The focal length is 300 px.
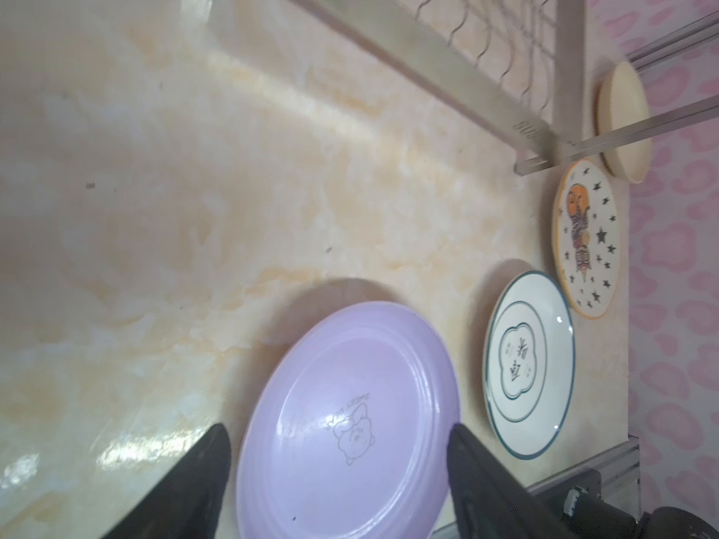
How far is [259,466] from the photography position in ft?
0.645

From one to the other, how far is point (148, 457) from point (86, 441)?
0.105 feet

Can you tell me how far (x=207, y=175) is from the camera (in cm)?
18.5

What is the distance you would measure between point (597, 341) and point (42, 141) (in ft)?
2.306

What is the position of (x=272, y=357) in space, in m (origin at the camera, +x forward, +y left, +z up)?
(0.207, 0.062, -0.058)

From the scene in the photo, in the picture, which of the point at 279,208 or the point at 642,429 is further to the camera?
the point at 642,429

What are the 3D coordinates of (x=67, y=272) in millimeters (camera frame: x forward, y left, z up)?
(143, 151, -2)

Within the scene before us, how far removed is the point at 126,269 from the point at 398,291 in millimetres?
206

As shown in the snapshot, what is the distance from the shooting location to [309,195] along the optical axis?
227mm

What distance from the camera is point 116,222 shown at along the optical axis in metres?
0.156

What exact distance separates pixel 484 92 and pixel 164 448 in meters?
0.332

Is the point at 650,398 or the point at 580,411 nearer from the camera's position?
the point at 580,411

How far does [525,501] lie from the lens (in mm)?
66

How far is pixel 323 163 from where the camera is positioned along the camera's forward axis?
0.772 feet

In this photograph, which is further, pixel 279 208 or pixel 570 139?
pixel 570 139

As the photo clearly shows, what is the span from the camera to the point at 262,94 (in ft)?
0.682

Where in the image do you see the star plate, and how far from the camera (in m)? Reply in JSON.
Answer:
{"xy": [585, 238], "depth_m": 0.495}

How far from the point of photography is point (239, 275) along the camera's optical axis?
0.195 metres
